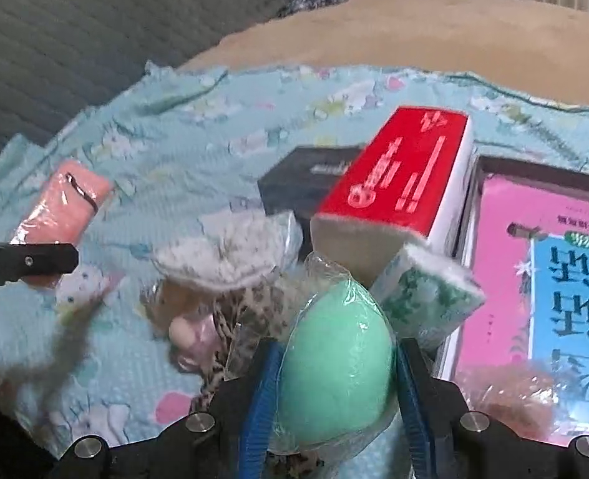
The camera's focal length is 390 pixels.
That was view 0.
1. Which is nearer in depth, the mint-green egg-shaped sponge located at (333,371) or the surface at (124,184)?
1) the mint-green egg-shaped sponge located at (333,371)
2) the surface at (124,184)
1
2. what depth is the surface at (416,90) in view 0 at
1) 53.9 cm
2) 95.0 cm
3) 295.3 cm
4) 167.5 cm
1
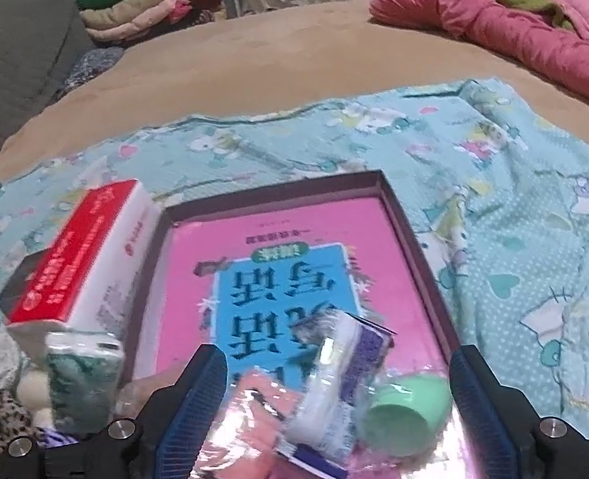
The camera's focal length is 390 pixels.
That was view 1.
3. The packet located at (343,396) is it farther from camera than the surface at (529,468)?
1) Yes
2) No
1
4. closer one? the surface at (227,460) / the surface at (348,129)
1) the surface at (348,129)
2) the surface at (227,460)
2
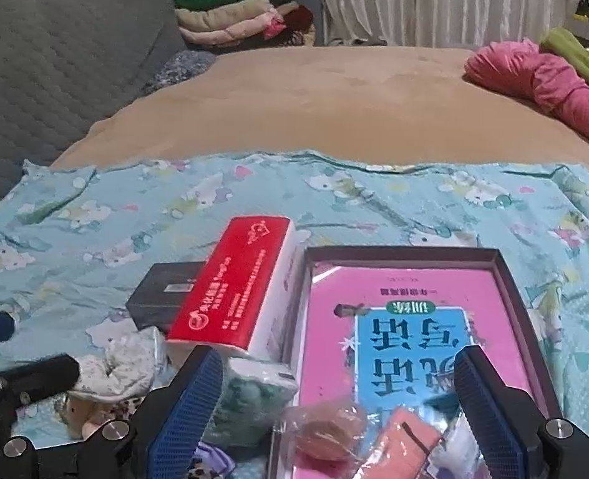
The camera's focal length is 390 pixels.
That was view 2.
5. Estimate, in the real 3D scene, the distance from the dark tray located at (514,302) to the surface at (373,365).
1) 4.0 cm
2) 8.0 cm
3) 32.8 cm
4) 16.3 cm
4
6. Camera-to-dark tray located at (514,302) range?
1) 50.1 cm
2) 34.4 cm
2
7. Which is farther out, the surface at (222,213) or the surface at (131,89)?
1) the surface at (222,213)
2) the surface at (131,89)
2
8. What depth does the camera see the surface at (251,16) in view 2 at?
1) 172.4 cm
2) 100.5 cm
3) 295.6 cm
1
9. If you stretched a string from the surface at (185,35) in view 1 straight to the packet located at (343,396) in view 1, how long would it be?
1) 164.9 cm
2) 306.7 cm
1
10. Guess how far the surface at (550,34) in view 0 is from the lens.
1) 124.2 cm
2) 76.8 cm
2
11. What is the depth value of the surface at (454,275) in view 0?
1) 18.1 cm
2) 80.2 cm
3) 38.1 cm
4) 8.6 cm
1
